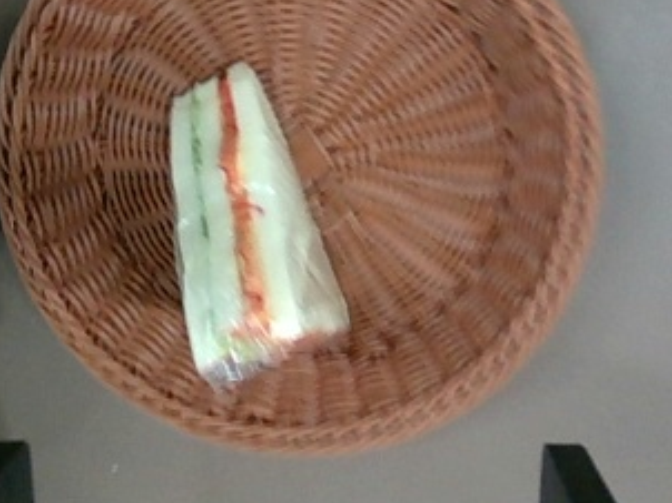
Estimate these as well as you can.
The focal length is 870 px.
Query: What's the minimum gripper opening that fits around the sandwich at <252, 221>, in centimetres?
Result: Around 6.4 cm
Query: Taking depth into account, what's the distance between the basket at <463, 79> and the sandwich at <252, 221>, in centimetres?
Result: Around 13.5 cm
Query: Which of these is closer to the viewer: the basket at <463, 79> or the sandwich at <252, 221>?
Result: The sandwich
